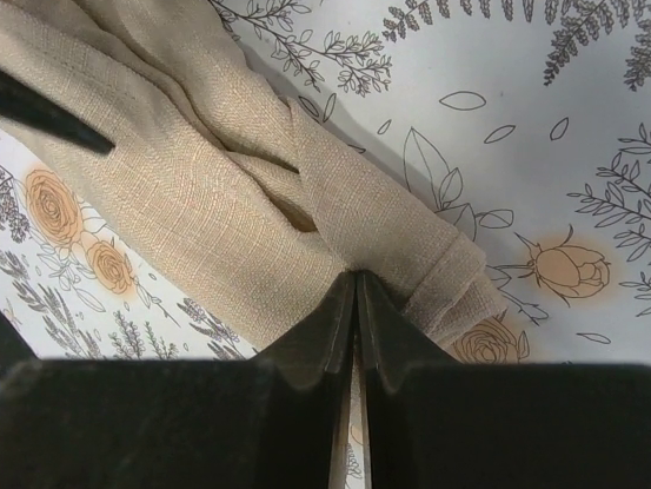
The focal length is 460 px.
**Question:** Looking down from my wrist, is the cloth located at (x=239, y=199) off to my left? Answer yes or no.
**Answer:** yes

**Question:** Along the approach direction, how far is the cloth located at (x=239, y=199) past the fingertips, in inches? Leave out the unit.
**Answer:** 0.6

